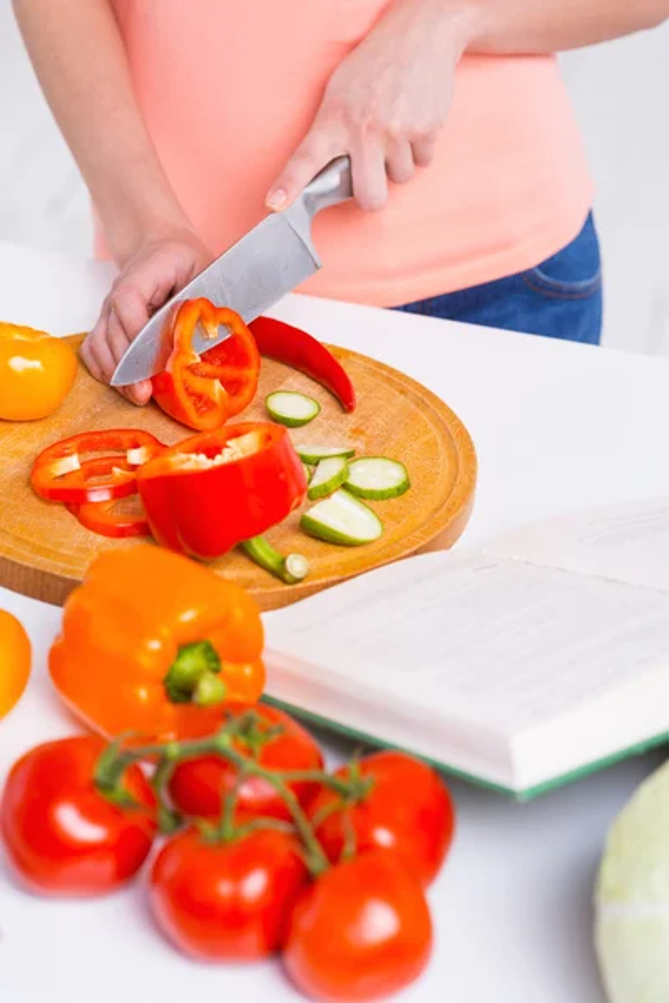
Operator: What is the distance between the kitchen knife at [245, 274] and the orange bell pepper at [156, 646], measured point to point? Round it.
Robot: 39 cm
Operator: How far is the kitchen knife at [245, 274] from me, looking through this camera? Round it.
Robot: 129 cm
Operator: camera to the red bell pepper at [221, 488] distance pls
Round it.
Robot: 110 cm
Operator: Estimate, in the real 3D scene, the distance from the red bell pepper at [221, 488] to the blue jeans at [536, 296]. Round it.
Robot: 43 cm
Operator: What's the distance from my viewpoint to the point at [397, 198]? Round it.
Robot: 140 cm
